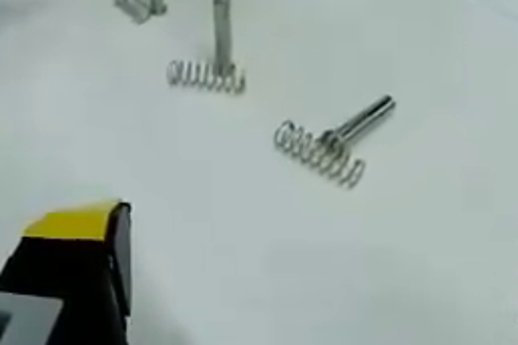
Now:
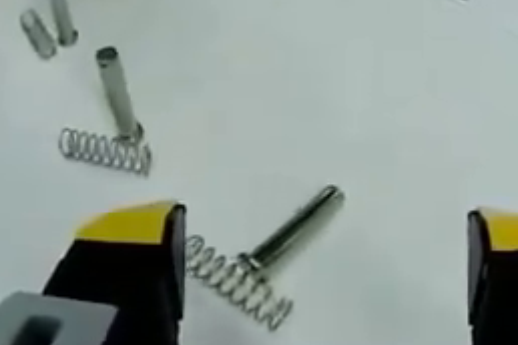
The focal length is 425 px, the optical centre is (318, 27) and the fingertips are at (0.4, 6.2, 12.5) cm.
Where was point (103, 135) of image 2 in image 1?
[207, 64]
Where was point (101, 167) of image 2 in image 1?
[204, 89]
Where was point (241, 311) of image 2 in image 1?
[325, 177]
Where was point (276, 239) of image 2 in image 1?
[353, 123]
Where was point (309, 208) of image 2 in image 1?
[372, 108]
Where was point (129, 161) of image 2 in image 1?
[227, 84]
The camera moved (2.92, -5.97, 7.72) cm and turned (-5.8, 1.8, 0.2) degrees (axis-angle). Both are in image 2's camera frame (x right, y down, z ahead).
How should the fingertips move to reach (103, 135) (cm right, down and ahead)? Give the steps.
In image 1: (207, 64)
Lens distortion: too large to triangulate
Estimated depth: about 21.0 cm
Right of the camera: about -12.0 cm
Down from the camera: about 6.0 cm
From the fingertips = (right, down, depth) - fingertips = (-12.0, 6.0, 21.0) - (0.4, 6.2, 12.5) = (-12.4, -0.2, 8.5) cm
Between the fingers? no
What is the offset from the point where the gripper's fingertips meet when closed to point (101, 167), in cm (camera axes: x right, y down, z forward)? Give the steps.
In image 1: (204, 89)
Lens distortion: too large to triangulate
Estimated depth: about 19.3 cm
Right of the camera: about -11.4 cm
Down from the camera: about 7.3 cm
From the fingertips = (right, down, depth) - fingertips = (-11.4, 7.3, 19.3) - (0.4, 6.2, 12.5) = (-11.8, 1.1, 6.8) cm
Between the fingers? no
